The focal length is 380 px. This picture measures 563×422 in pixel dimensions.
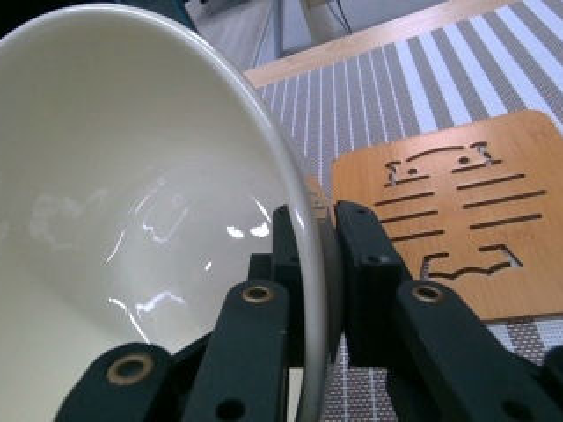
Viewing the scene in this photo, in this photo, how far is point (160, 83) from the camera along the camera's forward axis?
13.8 centimetres

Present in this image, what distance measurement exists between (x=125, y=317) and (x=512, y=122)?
0.826 feet

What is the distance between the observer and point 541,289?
168 mm

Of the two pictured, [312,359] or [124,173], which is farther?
[124,173]

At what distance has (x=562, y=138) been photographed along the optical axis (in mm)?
217

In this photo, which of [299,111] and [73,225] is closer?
[73,225]

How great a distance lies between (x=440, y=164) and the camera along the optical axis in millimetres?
240

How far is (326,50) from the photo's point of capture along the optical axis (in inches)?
16.58

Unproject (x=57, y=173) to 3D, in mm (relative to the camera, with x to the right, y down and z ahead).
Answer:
(-101, -17, 173)

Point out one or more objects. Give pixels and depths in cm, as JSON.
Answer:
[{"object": "trivet", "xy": [498, 229], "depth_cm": 19.5}, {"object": "mat", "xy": [479, 71], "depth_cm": 29.2}]

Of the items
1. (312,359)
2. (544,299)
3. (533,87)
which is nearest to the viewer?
(312,359)

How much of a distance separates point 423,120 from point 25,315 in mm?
270

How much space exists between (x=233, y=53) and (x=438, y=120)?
223.0cm

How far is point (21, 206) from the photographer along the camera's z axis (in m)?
0.17

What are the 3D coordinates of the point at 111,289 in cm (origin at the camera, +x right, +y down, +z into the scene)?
(-8.0, 3.7, 18.1)

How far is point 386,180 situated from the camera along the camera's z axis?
0.25 m

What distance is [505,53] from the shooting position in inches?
11.62

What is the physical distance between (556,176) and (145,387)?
227 mm
